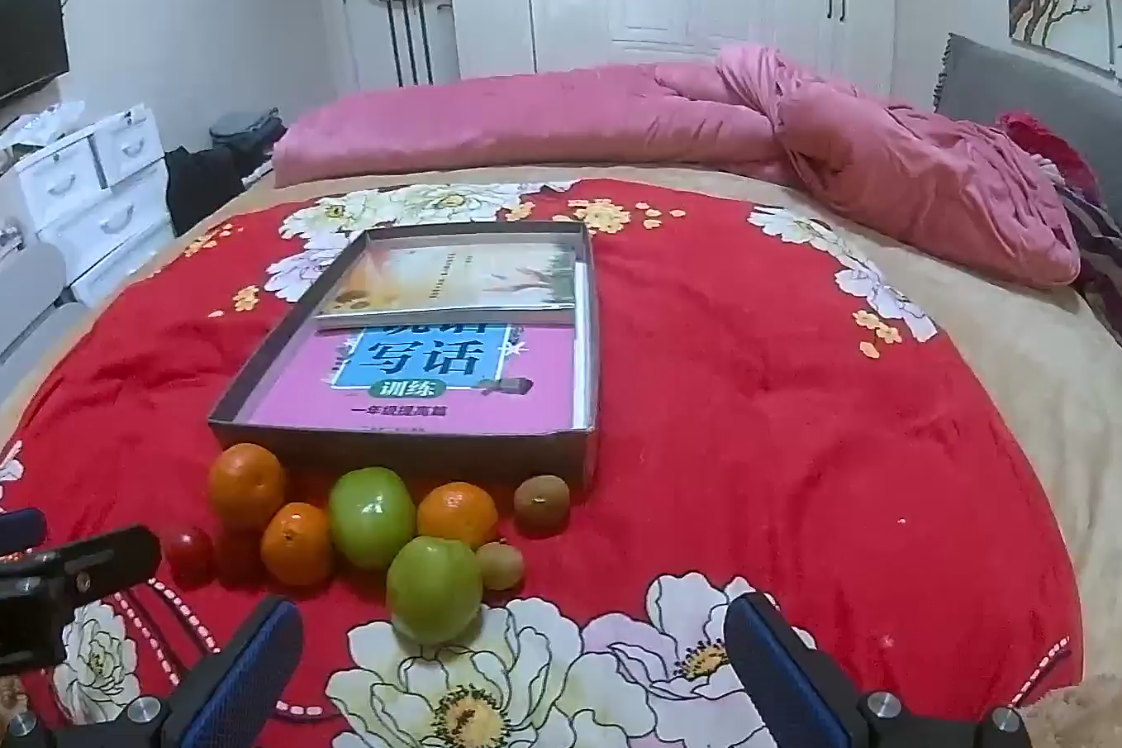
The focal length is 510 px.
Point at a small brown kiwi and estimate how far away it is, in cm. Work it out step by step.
Pixel: (543, 501)
Endpoints: (542, 476), (542, 534)
Span in pixels = 534 − 476 = 58 px
Real span ≈ 2.8 cm
Depth = focal length × real span ÷ span in pixels = 510 × 2.8 ÷ 58 = 24.6 cm
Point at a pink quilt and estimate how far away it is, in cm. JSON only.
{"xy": [863, 173], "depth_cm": 47.2}
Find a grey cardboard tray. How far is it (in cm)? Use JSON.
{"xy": [565, 452], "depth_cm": 24.2}
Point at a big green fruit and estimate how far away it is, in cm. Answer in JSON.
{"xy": [373, 512], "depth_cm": 22.2}
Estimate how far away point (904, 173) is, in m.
0.442
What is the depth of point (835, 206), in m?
0.552
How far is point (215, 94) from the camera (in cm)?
164.0
